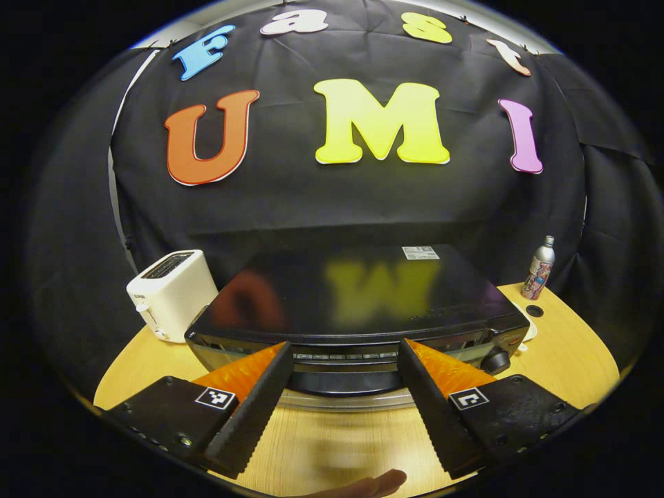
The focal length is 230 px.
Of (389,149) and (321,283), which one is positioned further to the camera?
(389,149)

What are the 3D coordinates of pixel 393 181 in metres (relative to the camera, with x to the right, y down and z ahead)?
(0.138, -0.177, 0.473)

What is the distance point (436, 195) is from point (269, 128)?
0.44 metres

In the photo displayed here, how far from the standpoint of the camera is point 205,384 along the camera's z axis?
3.02 inches

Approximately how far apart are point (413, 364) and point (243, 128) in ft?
1.90

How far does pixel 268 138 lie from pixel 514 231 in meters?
0.72

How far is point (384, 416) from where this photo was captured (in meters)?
0.20

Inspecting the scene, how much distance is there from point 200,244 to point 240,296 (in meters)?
0.42

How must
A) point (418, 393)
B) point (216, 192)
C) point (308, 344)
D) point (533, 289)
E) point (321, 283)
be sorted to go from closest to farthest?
point (418, 393)
point (308, 344)
point (321, 283)
point (533, 289)
point (216, 192)

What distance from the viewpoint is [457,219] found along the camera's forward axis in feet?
1.62

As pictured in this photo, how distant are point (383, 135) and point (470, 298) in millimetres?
445

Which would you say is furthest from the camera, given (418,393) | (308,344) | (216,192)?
(216,192)

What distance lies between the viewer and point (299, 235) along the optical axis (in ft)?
1.71

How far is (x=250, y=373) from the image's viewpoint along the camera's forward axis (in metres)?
0.10

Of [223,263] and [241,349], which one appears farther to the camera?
[223,263]

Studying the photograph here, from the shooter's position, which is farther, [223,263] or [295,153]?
[223,263]

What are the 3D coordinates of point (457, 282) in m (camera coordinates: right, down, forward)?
(0.128, 0.039, 0.199)

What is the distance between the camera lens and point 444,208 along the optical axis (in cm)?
48.6

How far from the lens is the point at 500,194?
45.3cm

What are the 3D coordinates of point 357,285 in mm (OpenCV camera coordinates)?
(25, 41, 215)

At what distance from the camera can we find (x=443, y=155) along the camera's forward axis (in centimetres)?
44.3

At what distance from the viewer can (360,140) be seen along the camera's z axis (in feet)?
1.47

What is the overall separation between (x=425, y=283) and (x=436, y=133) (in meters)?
0.46
